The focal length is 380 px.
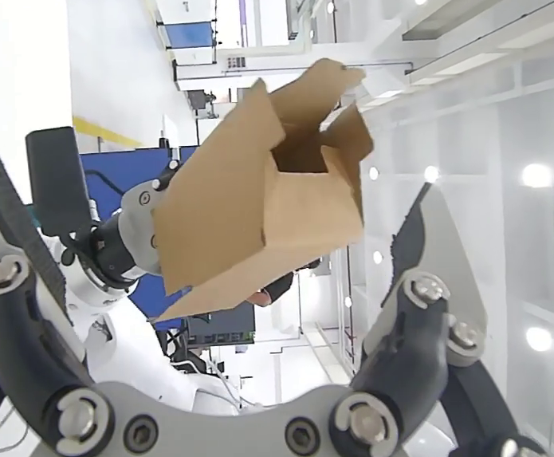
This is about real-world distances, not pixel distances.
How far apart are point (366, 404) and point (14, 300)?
6.9 cm

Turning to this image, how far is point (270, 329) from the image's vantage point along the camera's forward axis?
693.7cm

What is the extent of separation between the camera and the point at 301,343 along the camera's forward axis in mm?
7101

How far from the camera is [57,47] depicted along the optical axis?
1.884ft

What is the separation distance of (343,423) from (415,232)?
62mm

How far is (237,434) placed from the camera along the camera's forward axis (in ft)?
0.205

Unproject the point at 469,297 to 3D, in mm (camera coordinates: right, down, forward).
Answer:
(43, 15, 95)

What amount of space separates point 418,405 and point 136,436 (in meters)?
0.047

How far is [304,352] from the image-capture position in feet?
23.272

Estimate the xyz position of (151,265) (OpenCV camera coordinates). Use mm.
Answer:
(-96, 30, 292)

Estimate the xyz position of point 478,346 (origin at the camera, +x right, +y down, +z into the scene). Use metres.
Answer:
(0.039, 0.023, 0.084)

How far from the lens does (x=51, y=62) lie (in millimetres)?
551

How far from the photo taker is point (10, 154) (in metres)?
0.438

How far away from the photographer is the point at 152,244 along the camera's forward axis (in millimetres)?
289

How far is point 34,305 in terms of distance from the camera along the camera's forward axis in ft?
0.248
